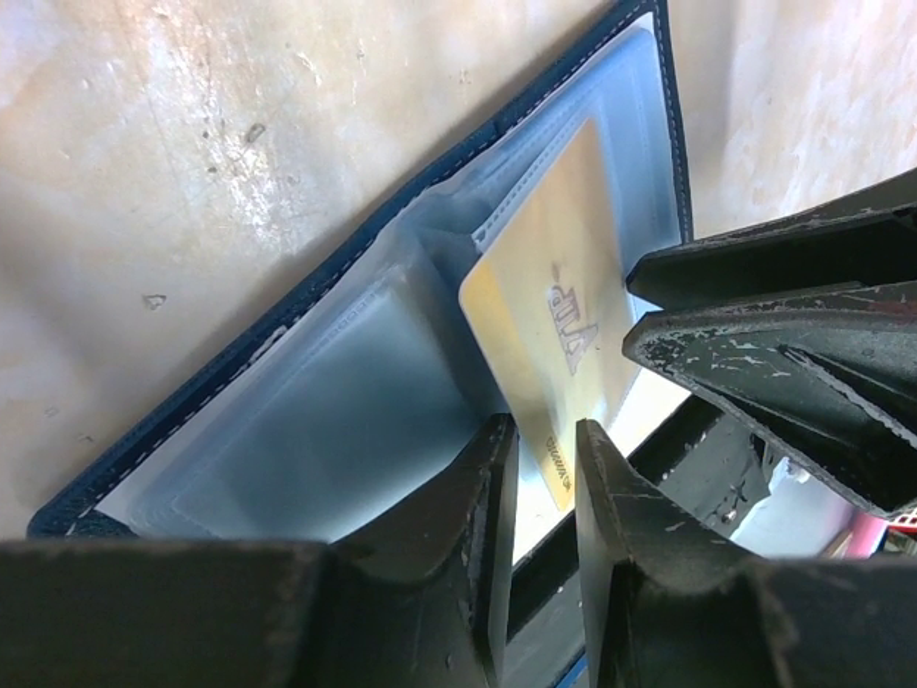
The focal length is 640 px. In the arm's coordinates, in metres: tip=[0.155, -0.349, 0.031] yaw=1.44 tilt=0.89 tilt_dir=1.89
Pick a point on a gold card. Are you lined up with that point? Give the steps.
Gold card: pixel (545, 302)
Spot straight below the gripper: (535, 432)
Error right in the image: about 0.004 m
Error up in the image: about 0.032 m
Image right, in the arm's axes = (cos(yaw), sin(yaw)) = (cos(1.44), sin(1.44)) = (0.130, 0.991)
Image up, in the arm's axes = (-sin(yaw), cos(yaw)) = (-0.991, 0.130)
Move = error right * image right + error up * image up = 0.004 * (0.130, 0.991) + 0.032 * (-0.991, 0.130) = (-0.031, 0.008) m
Goal = tip + move = (0.155, -0.349) + (-0.031, 0.008) = (0.124, -0.341) m
Length of the move = sqrt((-0.031)^2 + 0.008^2) = 0.032 m
Lined up (within 0.02 m)? 0.032 >= 0.02, so no
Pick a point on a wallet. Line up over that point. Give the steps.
Wallet: pixel (341, 400)
Spot straight below the gripper: (535, 432)
Error right in the image: about -0.042 m
Error up in the image: about 0.026 m
Image right, in the arm's axes = (cos(yaw), sin(yaw)) = (cos(1.44), sin(1.44)) = (0.130, 0.991)
Image up, in the arm's axes = (-sin(yaw), cos(yaw)) = (-0.991, 0.130)
Move = error right * image right + error up * image up = -0.042 * (0.130, 0.991) + 0.026 * (-0.991, 0.130) = (-0.031, -0.038) m
Goal = tip + move = (0.155, -0.349) + (-0.031, -0.038) = (0.124, -0.387) m
Length of the move = sqrt((-0.031)^2 + (-0.038)^2) = 0.049 m
Lined up before moving (within 0.02 m)? 0.049 >= 0.02, so no
